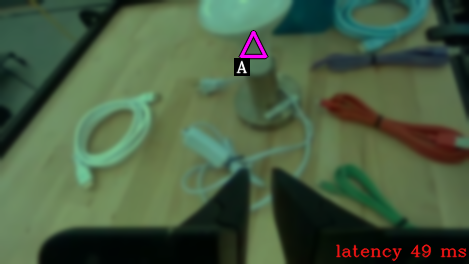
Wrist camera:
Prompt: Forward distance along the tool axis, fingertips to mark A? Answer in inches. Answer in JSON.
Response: {"estimate_in": 6.1}

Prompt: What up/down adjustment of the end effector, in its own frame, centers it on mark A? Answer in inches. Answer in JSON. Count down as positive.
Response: {"down_in": -2.3}

